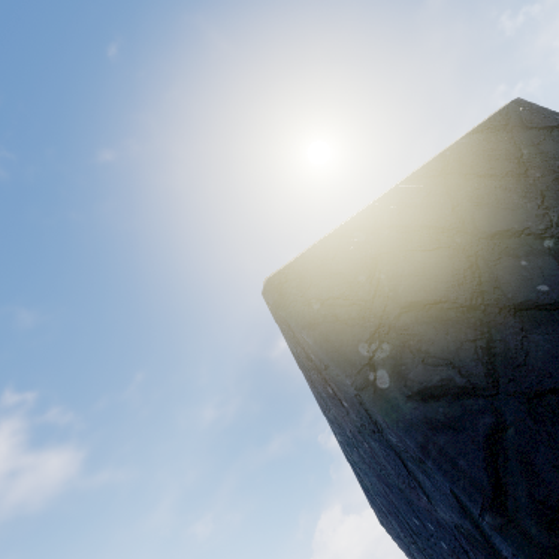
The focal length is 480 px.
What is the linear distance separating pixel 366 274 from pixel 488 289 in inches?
13.4

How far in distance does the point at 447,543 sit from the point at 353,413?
0.42 m

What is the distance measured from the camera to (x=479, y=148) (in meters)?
1.73

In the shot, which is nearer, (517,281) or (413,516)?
(517,281)

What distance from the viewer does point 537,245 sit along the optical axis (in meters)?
1.44

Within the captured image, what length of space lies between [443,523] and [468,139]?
1.26 meters

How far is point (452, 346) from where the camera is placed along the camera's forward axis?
130 centimetres

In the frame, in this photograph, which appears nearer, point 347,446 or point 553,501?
point 553,501

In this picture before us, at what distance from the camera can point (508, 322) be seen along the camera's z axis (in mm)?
1316

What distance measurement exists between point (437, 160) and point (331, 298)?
0.71m

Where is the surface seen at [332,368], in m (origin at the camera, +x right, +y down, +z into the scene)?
(0.14, 0.23, 1.37)

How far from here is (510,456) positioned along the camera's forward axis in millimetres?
1132

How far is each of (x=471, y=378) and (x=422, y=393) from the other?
129 millimetres

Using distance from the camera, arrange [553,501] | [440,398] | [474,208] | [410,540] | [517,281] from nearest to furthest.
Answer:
[553,501] → [440,398] → [517,281] → [474,208] → [410,540]

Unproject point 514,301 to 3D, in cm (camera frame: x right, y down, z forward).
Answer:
(64, 5, 135)

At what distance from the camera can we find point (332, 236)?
5.19 ft

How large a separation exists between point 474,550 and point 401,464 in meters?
0.24

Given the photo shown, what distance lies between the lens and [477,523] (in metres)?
1.16

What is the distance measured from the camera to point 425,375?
1.26m

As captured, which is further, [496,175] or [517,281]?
[496,175]

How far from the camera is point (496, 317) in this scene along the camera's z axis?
133cm

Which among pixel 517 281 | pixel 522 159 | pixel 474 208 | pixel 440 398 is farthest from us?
pixel 522 159

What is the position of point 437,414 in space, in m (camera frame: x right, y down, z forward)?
(0.37, 0.31, 1.21)
